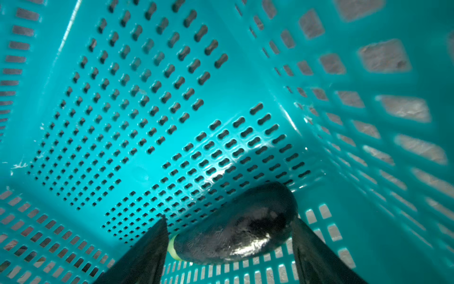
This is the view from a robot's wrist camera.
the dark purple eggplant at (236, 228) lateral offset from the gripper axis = 0.2 inches to the right
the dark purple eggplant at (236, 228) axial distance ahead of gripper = 0.5 inches
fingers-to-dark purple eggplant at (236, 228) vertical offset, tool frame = 0.7 inches down
